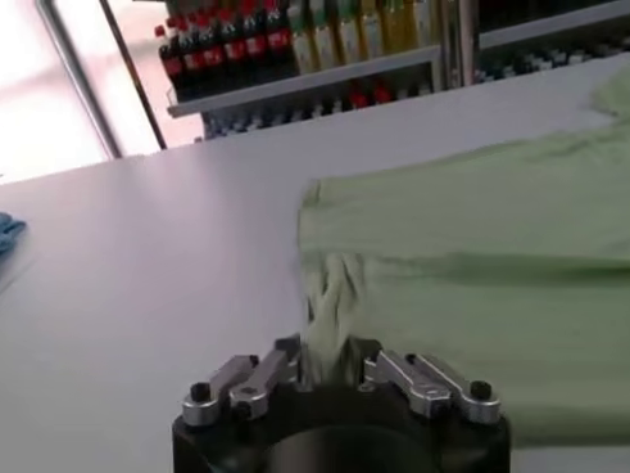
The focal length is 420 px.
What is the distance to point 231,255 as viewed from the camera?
404 millimetres

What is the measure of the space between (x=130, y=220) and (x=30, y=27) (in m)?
2.00

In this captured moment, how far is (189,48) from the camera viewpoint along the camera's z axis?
4.314 ft

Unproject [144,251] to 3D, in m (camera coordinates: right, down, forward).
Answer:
(-0.185, 0.016, 0.450)

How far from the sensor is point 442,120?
56.7 cm

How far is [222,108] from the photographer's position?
1.67 meters

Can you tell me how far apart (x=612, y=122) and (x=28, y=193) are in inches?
33.40

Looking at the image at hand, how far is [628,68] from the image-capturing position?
54.4 cm

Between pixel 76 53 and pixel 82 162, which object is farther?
pixel 82 162

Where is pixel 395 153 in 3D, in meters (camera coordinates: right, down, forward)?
(0.096, -0.099, 0.512)

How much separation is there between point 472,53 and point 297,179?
0.91 metres

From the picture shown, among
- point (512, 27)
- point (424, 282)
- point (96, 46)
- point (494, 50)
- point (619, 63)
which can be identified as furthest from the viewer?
point (96, 46)

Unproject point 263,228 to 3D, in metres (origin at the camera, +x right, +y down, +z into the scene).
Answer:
(-0.053, -0.008, 0.434)

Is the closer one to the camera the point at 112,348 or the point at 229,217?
the point at 112,348

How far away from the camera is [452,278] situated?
0.30 metres

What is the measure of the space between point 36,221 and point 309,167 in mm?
406

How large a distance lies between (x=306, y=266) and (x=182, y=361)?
121 mm

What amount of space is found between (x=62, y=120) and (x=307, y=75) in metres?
1.53

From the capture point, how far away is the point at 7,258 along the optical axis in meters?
0.51

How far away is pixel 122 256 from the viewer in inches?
17.73

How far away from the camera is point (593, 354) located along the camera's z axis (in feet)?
0.76

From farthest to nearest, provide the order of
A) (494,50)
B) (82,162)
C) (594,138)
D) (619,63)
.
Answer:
(82,162), (494,50), (619,63), (594,138)

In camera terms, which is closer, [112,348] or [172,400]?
[172,400]
